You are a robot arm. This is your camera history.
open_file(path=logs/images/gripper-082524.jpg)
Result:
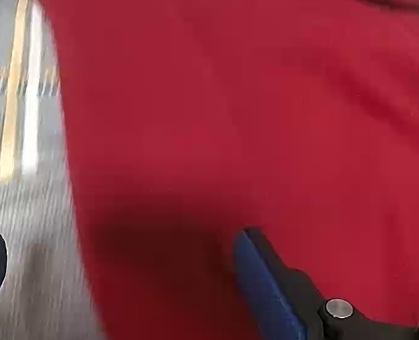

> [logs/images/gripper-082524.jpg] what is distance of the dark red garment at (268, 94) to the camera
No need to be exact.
9 inches
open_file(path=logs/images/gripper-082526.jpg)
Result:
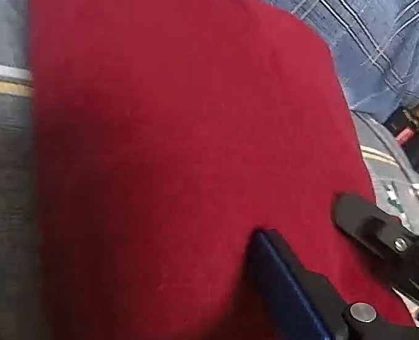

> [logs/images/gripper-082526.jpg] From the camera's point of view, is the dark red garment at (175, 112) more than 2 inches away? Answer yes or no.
yes
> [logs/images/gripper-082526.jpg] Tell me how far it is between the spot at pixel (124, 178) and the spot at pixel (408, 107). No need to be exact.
25 inches
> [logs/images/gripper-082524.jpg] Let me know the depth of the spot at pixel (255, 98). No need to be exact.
9 inches
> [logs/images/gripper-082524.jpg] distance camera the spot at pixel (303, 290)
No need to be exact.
4 inches
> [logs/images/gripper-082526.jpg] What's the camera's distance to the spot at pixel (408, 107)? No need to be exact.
24 inches
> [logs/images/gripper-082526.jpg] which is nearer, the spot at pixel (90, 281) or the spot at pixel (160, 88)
the spot at pixel (90, 281)
